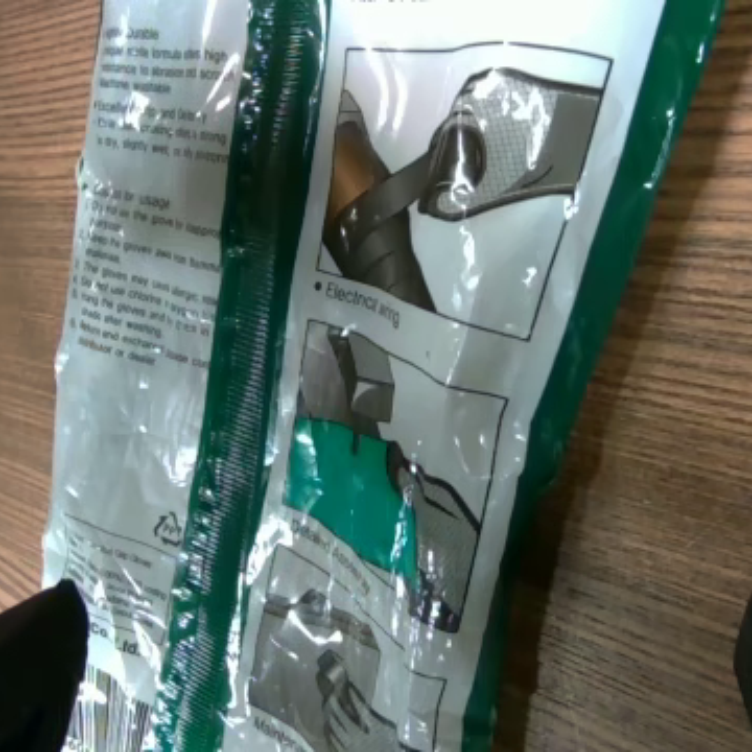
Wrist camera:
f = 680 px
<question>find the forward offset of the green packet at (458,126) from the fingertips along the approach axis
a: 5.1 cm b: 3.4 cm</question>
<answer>b</answer>
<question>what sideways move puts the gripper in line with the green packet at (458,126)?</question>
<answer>right 0.7 cm</answer>
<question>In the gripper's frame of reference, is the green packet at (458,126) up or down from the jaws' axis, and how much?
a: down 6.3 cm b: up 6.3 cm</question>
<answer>b</answer>
